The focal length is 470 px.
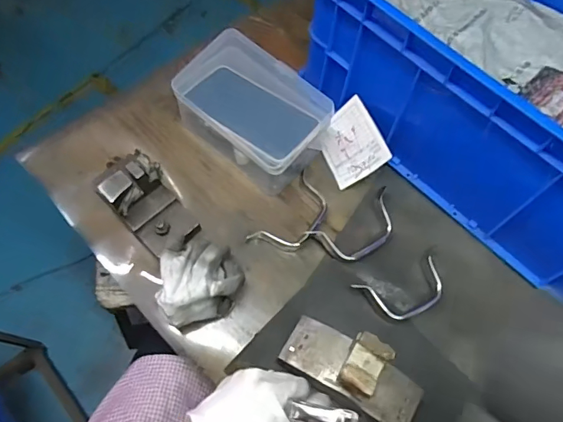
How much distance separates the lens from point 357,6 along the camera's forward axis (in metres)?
0.49

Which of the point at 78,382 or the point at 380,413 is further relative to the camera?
the point at 78,382

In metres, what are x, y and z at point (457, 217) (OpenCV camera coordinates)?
(0.221, 0.009, 0.591)

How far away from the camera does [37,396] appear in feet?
3.96

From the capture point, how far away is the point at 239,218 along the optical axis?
0.58 meters

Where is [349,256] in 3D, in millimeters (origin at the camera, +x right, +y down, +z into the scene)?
(79, 54, 548)

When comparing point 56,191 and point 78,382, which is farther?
point 78,382

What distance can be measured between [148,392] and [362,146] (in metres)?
0.41

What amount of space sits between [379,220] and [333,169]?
0.09m

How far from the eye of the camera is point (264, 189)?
585mm

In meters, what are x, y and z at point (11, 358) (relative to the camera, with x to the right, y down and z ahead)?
(-0.683, 0.374, 1.186)

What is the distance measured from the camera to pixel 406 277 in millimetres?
554

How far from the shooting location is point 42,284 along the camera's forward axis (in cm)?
134.0

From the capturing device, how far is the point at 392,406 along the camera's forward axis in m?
0.44

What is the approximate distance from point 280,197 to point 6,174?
4.208ft

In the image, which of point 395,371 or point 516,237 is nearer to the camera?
point 395,371

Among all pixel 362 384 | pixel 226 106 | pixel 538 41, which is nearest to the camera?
pixel 362 384

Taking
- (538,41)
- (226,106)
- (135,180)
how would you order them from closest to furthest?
(135,180) < (226,106) < (538,41)

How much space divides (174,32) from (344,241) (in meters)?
1.43

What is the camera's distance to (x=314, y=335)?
0.47 metres

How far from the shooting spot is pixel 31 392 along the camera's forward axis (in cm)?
120.8

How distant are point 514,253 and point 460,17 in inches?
13.78

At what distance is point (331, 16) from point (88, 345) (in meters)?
1.10
